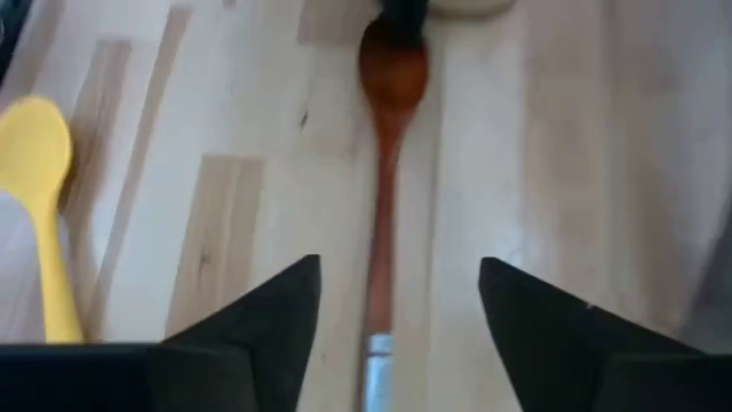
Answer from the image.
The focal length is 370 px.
Prompt: In the direction the gripper is pointing, would moving 0.03 metres take the fingertips beyond the handle located at x=60, y=309? Reply YES or NO.
Response: NO

Prompt: To place the handle located at x=60, y=309 at the dark wooden spoon located at x=392, y=53, which direction across the image would it travel, left or right?
Response: Right

Prompt: Moving the dark wooden spoon located at x=392, y=53 toward the handle located at x=60, y=309: up or down, as seen in the picture?
Response: Down

Prompt: Will moving the gripper forward by 0.07 metres undershoot the dark wooden spoon located at x=392, y=53 at the fingertips? Reply YES or NO.
Response: YES

